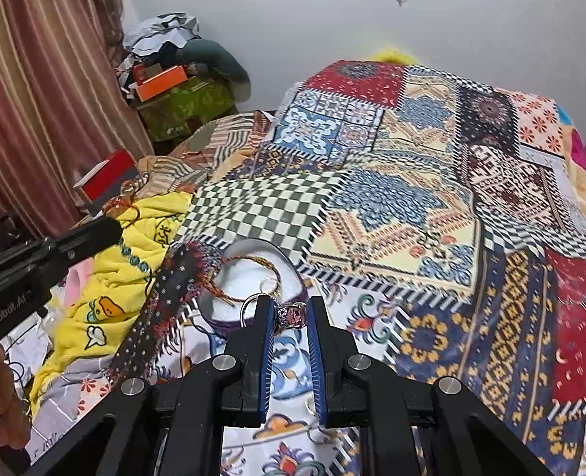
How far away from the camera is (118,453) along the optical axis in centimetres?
4.0

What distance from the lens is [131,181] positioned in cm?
90.9

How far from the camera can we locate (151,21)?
124.3cm

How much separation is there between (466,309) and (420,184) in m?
0.20

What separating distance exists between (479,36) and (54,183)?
2311mm

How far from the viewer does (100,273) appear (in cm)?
50.0

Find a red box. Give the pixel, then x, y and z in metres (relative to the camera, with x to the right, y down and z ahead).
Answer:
(108,173), at (-0.784, -0.271, 1.055)

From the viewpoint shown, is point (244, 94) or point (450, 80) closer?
point (450, 80)

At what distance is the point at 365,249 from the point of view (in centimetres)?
27.9

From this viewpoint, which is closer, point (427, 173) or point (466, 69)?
point (427, 173)

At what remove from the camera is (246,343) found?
0.09 m

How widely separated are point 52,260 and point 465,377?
0.29 m

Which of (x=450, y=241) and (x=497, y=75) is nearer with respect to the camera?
(x=450, y=241)

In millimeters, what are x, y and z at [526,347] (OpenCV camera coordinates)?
(200, 94, 180)

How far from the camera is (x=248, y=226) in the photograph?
1.145 feet

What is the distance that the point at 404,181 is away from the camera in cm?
36.2

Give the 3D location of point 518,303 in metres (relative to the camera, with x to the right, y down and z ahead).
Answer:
(0.198, 0.058, 0.197)

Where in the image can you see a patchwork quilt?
(413, 203)

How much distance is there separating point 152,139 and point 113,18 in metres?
1.02
